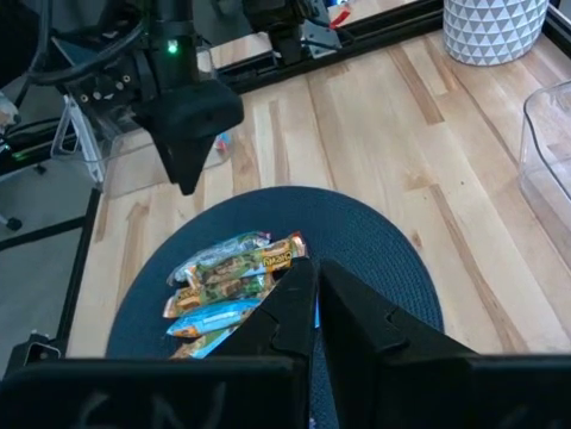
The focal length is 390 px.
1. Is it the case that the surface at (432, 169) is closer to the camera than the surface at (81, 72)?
No
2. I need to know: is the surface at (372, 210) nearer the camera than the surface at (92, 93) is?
No
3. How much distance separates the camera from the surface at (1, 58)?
117 inches
